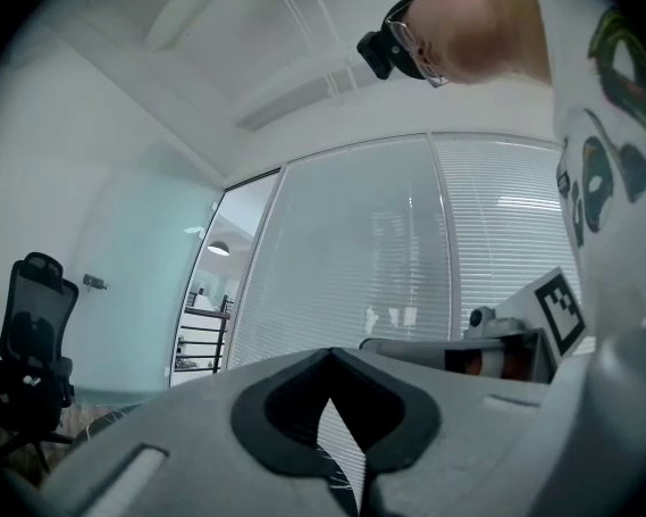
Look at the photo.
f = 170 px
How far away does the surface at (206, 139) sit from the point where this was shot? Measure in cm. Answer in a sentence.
Measured from the camera, the surface at (206, 139) is 155.1 cm away.
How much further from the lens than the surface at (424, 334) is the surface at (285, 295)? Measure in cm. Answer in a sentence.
The front-to-back separation from the surface at (424, 334) back to the surface at (285, 295) is 33.4 cm.
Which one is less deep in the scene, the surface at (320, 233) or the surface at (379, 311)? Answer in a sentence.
Between the surface at (320, 233) and the surface at (379, 311), the lens is nearest to the surface at (379, 311).
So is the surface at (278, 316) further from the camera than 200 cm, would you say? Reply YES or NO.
NO
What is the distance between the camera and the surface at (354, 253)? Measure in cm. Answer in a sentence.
In camera coordinates, the surface at (354, 253) has a depth of 81.9 cm.
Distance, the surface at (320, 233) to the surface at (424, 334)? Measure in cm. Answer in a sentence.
The direct distance between the surface at (320, 233) and the surface at (424, 334) works out to 70.8 cm.
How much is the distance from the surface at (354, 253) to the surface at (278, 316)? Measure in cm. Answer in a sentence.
Measured in 3D, the distance from the surface at (354, 253) to the surface at (278, 316) is 51.4 cm.
